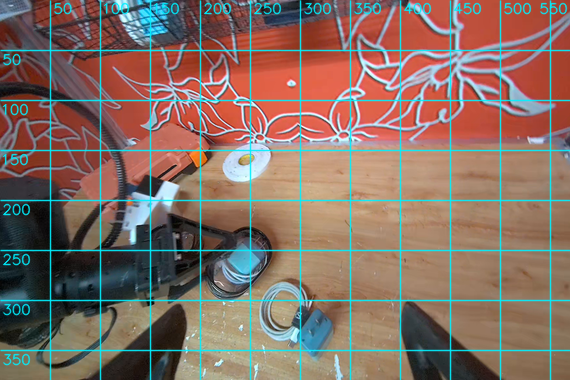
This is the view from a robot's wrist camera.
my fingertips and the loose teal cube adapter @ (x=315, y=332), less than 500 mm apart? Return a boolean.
true
